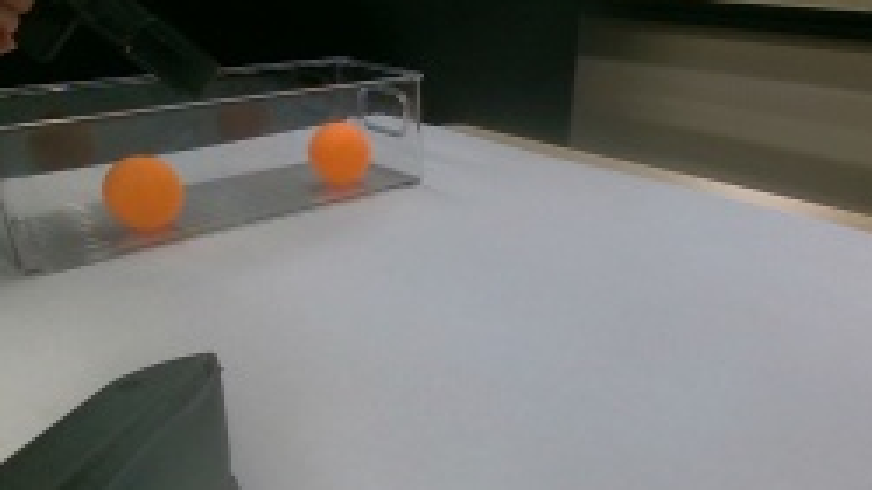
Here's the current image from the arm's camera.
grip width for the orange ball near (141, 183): 0.04 metres
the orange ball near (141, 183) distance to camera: 0.39 metres
